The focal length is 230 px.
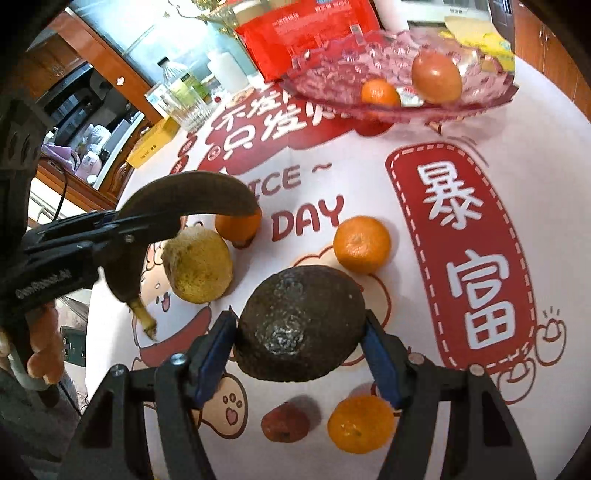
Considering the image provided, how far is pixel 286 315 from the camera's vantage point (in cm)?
9.1

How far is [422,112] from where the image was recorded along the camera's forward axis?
111 millimetres

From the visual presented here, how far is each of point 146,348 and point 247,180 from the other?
24.3cm

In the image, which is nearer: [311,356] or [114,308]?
[311,356]

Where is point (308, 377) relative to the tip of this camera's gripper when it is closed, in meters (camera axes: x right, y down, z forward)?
(0.004, 0.016, -0.044)

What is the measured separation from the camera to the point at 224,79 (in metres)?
0.383

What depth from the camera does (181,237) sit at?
16.3 cm

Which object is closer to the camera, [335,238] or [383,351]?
[383,351]

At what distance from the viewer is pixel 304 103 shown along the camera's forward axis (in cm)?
27.7

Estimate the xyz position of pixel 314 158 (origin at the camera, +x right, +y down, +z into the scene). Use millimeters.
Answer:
(19, -99, 220)

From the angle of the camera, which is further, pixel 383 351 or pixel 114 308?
pixel 114 308

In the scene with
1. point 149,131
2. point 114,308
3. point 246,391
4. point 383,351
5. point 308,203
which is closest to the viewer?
point 383,351

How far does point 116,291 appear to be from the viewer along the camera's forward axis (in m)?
0.114

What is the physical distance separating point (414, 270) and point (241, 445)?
197 millimetres

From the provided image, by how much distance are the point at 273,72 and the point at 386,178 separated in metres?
0.344

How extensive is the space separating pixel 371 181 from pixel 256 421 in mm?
223

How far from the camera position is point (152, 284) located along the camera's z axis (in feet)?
0.835

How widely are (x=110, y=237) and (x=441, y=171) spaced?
246 millimetres

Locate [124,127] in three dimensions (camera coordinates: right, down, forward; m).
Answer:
(-1.255, -0.928, 1.090)

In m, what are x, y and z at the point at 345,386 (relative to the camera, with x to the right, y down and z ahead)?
(0.033, 0.088, 0.131)

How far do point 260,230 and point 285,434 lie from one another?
17.2 centimetres

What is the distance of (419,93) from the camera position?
0.583 ft

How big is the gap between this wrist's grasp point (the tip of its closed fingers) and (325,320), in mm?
45

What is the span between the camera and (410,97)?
0.659ft

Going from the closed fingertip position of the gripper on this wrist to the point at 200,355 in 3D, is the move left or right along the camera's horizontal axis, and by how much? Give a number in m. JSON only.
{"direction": "left", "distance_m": 0.038}

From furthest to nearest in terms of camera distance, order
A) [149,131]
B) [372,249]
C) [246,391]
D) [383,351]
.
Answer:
1. [149,131]
2. [246,391]
3. [372,249]
4. [383,351]

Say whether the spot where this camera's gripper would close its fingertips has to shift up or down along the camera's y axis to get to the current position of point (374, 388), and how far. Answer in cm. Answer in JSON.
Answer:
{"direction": "down", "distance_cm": 5.1}
